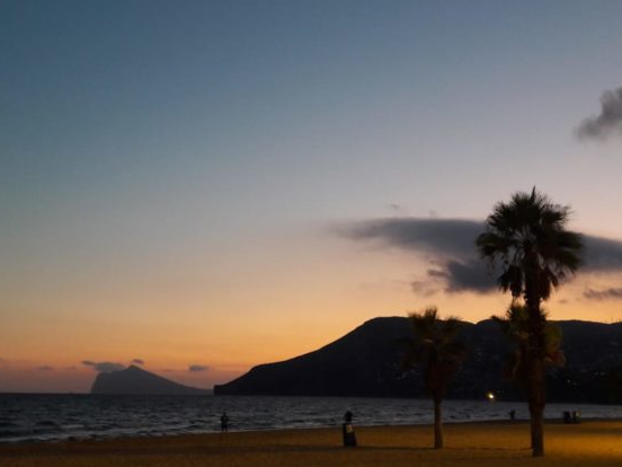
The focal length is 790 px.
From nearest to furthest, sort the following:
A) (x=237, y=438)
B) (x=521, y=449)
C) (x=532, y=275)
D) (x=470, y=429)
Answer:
(x=532, y=275), (x=521, y=449), (x=237, y=438), (x=470, y=429)

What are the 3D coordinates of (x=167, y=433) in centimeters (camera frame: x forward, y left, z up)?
(6355, 1164, -1623)

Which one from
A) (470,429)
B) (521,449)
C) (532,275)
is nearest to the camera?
(532,275)

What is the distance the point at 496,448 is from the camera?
3371 centimetres

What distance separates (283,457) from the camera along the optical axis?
30.3 m

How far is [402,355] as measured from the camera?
32278 millimetres

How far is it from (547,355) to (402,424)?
153 feet

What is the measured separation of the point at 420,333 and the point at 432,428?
95.5ft

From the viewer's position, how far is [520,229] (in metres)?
27.9

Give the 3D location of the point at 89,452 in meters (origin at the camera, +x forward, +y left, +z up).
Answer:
(32.73, 9.22, -9.15)

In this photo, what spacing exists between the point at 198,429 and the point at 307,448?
41.0m

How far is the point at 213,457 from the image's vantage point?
3039cm

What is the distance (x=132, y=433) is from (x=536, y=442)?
43.5 metres

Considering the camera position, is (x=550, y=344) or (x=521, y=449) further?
(x=521, y=449)

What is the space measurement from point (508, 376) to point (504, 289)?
316 centimetres

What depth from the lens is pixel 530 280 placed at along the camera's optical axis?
1075 inches

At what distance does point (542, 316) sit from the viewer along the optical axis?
90.1 feet

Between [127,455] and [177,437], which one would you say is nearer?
[127,455]

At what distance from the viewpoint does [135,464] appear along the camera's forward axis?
27220 millimetres

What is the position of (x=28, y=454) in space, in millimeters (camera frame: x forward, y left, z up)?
(32030, 11491, -8983)

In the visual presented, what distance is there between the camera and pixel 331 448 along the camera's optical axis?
3500cm

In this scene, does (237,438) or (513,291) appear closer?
(513,291)

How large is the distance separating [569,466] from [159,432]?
4785 centimetres
